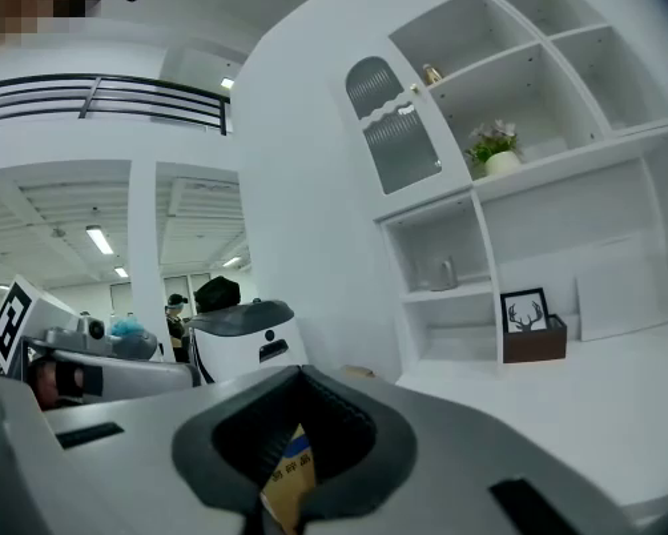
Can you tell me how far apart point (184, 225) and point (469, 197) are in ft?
11.679

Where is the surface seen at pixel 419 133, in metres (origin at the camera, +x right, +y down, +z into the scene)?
(0.252, -0.377, 0.500)

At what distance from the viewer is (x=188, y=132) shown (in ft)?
4.591

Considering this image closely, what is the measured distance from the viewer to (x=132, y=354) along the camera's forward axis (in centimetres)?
41.7

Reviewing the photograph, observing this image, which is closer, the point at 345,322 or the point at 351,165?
the point at 351,165

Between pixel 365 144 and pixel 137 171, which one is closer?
pixel 365 144

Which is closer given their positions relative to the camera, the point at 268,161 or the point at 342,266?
the point at 342,266

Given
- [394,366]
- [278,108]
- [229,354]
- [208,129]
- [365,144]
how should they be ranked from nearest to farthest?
[365,144]
[229,354]
[394,366]
[278,108]
[208,129]

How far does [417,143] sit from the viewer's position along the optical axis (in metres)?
0.510

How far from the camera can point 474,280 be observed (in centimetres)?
60.2

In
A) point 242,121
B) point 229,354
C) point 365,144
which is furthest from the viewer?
point 242,121

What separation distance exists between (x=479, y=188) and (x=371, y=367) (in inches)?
35.04

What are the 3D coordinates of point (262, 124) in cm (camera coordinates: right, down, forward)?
(-56.5, -121.6, 141.5)

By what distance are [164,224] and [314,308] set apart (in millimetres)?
2867

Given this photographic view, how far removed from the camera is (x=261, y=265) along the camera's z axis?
5.163ft

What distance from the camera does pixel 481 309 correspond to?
0.651 metres

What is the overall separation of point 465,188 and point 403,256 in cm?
29.6

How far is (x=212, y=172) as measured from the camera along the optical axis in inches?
64.39

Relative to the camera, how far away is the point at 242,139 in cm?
167.0

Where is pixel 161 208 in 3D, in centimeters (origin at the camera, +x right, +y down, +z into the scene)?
(-221.5, -79.9, 199.7)

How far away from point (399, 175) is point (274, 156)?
3.733 feet

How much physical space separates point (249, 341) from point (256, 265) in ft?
3.170

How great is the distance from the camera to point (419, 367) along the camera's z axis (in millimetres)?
615
